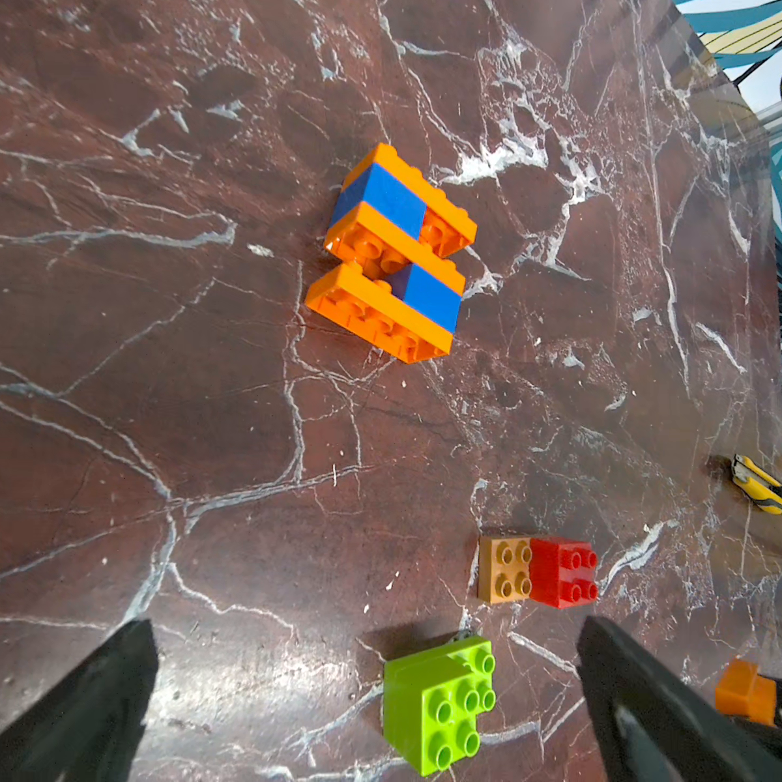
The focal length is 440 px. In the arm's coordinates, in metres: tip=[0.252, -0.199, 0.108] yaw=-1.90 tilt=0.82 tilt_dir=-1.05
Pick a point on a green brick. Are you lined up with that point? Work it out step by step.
Green brick: at (438, 685)
Where the gripper would land if lowered straight down: (225, 551)
Offset right in the image ~ 0.084 m
Offset up in the image ~ -0.058 m
Image right, in the arm's axes = (cos(yaw), sin(yaw)) = (cos(-1.90), sin(-1.90)) = (-0.323, -0.946)
Image up, in the arm's axes = (-sin(yaw), cos(yaw)) = (0.946, -0.323)
Move = offset right * image right + offset up * image up = 0.084 * (-0.323, -0.946) + (-0.058) * (0.946, -0.323) = (-0.082, -0.061) m
Target = tip + move = (0.252, -0.199) + (-0.082, -0.061) = (0.170, -0.260) m
Length of the move = sqrt((-0.082)**2 + (-0.061)**2) = 0.102 m
Lined up (within 0.02 m)? 0.102 >= 0.02, so no
